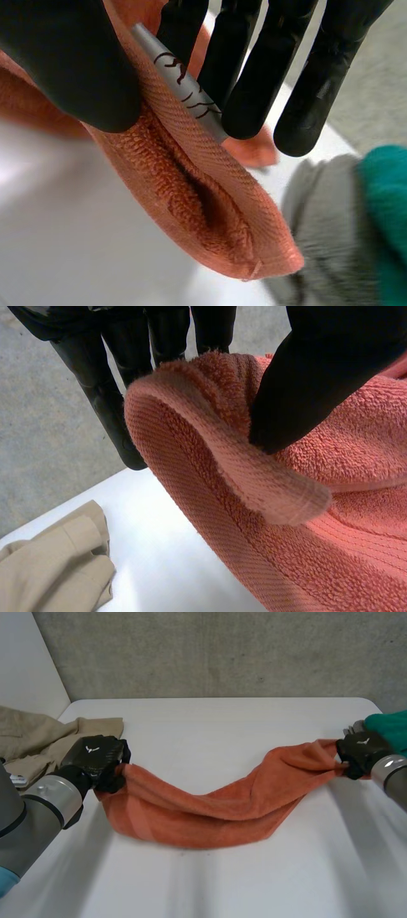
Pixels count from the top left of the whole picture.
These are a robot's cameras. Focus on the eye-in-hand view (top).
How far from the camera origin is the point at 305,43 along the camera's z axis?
54.8 cm

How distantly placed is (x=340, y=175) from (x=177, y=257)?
0.540 feet

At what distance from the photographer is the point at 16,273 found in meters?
0.131

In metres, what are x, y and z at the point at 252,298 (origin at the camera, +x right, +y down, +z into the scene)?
(0.029, 0.087, 0.199)

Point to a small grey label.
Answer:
(179, 87)

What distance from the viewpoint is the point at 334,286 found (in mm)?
185

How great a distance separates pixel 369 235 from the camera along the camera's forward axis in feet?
0.648

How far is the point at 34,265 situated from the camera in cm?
13.6

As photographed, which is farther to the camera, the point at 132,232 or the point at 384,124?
the point at 384,124

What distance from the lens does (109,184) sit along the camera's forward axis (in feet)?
0.618

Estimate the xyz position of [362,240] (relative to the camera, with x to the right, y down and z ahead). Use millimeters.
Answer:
(92, 50, 193)

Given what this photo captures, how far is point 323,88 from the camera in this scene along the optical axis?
115mm

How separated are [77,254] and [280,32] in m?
0.130

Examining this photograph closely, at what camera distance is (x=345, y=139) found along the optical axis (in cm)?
58.5

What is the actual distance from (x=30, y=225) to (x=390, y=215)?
0.585 ft

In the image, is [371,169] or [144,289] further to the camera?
[371,169]

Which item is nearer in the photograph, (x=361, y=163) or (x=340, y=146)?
(x=361, y=163)

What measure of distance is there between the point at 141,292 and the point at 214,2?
541 millimetres
